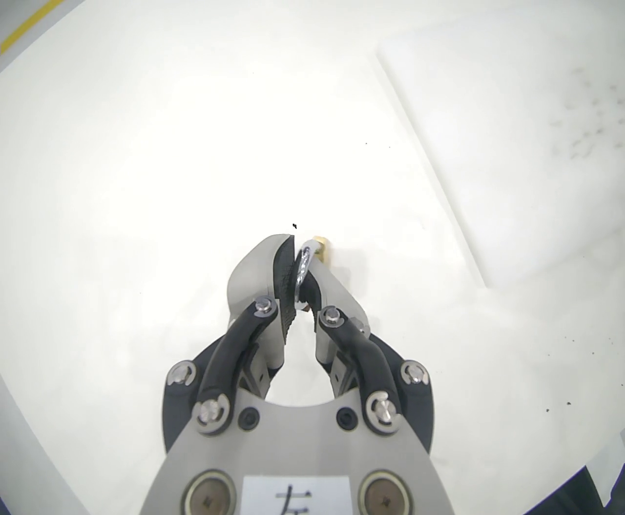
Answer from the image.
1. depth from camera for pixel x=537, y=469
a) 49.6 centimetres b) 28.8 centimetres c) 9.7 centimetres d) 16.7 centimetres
d) 16.7 centimetres
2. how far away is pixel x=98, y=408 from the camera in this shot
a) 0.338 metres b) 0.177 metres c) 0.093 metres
b) 0.177 metres
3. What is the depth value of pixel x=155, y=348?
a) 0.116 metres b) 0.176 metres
b) 0.176 metres
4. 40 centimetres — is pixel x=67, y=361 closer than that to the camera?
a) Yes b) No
a) Yes
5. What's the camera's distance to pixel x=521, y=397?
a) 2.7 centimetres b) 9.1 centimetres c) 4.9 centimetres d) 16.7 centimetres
d) 16.7 centimetres
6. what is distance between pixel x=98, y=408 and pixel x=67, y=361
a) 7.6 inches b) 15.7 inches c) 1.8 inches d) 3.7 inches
c) 1.8 inches
